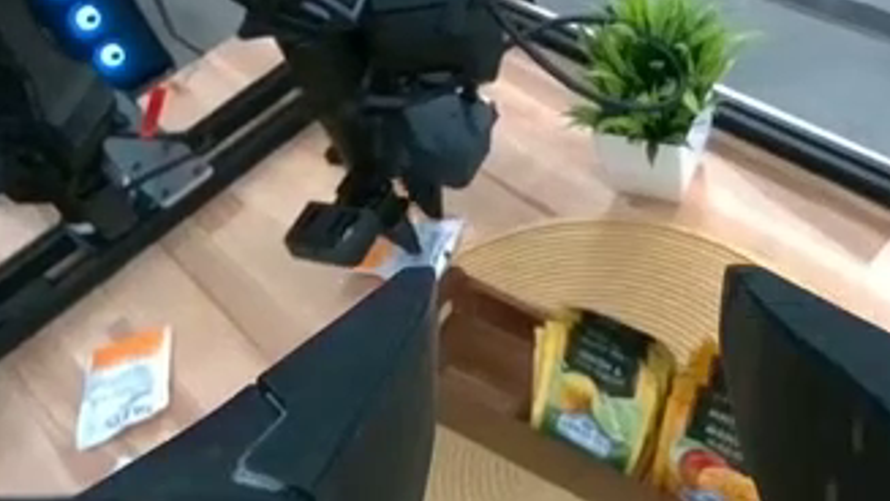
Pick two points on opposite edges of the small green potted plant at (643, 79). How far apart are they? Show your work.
True size ≈ 8.3 cm
Endpoints: (589, 60), (710, 103)
Size in pixels = √((710 − 589)² + (103 − 60)²) = 128 px
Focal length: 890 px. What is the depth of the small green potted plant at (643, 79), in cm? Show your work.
Distance from the camera = focal length × true size ÷ size in pixels = 890 × 8.3 ÷ 128 = 57.7 cm
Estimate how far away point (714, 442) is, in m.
0.433
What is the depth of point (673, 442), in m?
0.446
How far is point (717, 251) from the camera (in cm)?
60.0
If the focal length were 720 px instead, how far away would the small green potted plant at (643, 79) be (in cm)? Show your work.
Distance from the camera = focal length × true size ÷ size in pixels = 720 × 8.3 ÷ 128 = 46.7 cm
